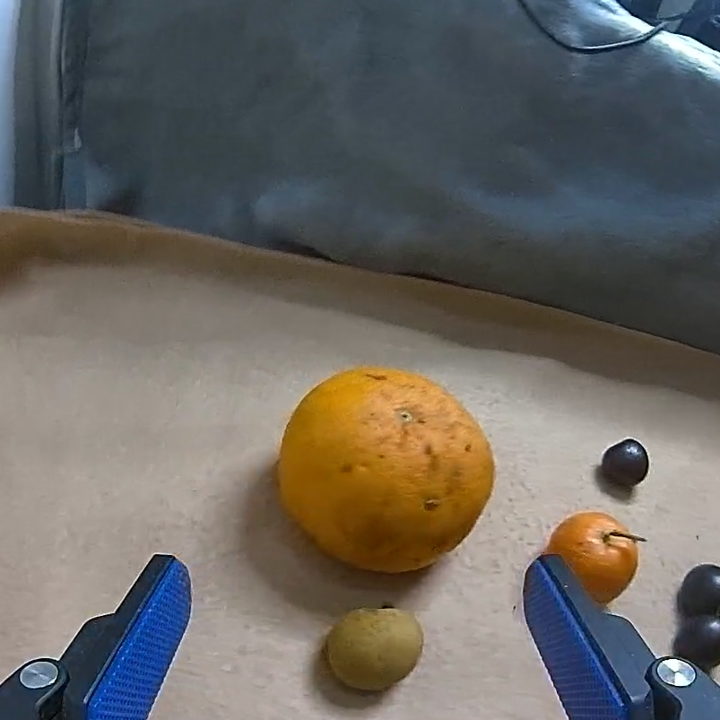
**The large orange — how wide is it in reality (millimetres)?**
roughly 70 mm

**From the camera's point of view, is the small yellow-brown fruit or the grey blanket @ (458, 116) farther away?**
the grey blanket

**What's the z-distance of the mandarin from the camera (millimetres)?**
roughly 181 mm

